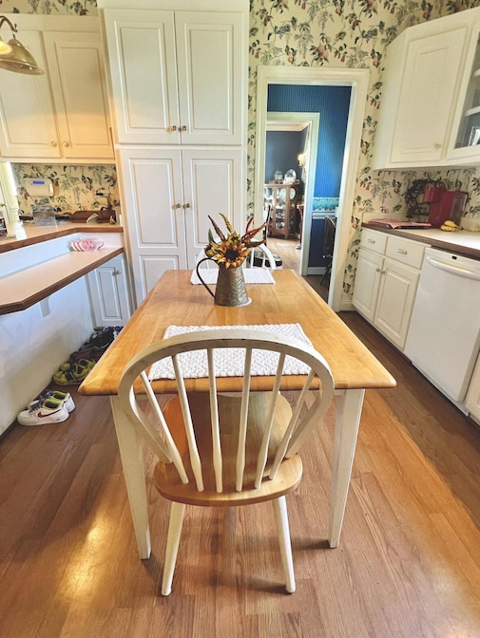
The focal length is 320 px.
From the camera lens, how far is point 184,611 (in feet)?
3.28

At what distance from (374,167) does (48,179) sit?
2.91 meters

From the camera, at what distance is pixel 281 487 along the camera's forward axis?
2.78 feet

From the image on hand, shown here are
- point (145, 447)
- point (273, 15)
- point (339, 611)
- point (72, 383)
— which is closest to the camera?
point (339, 611)

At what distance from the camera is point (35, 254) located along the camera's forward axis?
6.90 feet

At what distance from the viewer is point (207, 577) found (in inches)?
42.6

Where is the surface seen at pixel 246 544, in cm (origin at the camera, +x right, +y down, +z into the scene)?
(3, 83, 118)

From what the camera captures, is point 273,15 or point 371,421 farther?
point 273,15

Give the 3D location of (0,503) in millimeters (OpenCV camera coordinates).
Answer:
(-986, 762, 1339)

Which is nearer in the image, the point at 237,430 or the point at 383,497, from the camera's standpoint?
the point at 237,430

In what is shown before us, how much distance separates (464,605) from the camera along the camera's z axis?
1.01 m

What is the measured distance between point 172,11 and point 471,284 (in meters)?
2.50

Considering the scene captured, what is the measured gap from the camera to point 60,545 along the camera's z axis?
118cm

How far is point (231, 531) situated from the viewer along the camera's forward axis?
4.02 ft

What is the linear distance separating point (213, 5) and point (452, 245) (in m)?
2.17

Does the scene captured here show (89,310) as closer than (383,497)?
No

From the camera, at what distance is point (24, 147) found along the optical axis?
8.50ft

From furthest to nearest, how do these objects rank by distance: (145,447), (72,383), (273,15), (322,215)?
(322,215), (273,15), (72,383), (145,447)

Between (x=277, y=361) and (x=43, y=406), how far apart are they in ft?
5.12

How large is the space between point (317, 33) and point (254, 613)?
364 cm

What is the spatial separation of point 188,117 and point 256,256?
1.80 metres

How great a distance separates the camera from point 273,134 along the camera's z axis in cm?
732

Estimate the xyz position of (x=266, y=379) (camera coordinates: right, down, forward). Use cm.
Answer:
(7, 15, 81)
